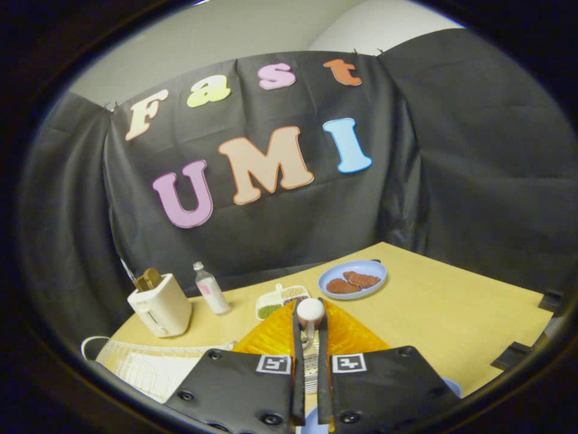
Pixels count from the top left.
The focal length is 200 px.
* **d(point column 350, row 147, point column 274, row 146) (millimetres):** 381
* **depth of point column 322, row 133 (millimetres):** 892
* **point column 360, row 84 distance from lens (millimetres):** 886
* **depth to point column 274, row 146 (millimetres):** 870
